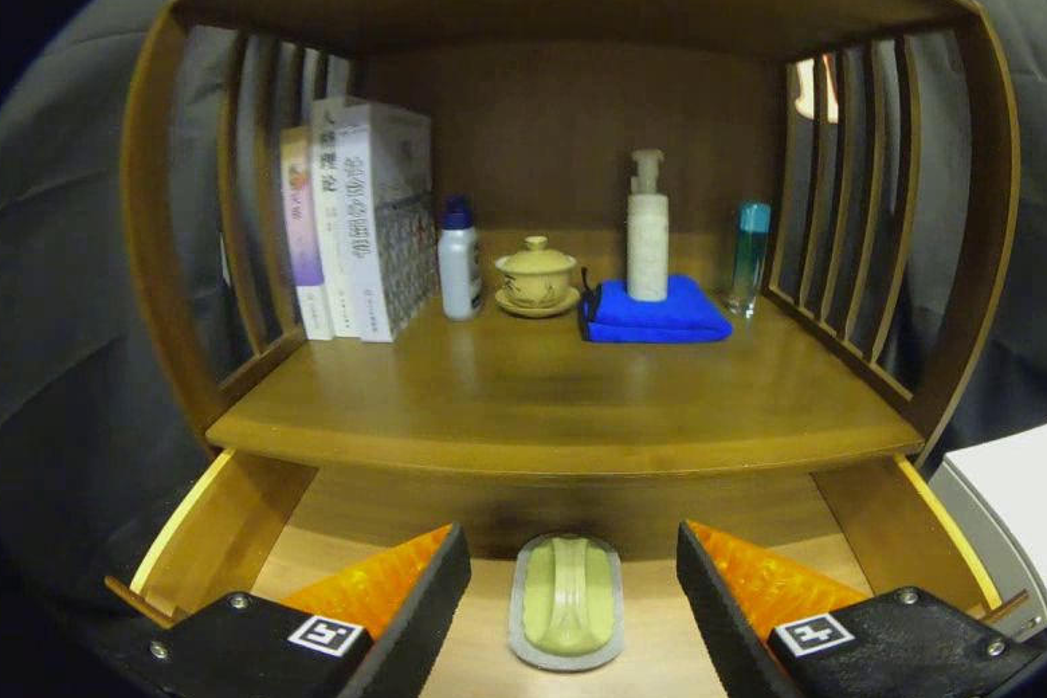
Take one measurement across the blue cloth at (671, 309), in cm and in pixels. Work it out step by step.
True span ~ 12.1 cm
Opposite edges: (597, 309), (717, 309)
Span in the image = 717 - 597 = 120 px
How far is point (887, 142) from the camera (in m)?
0.262
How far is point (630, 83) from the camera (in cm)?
42.3
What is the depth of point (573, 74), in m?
0.417
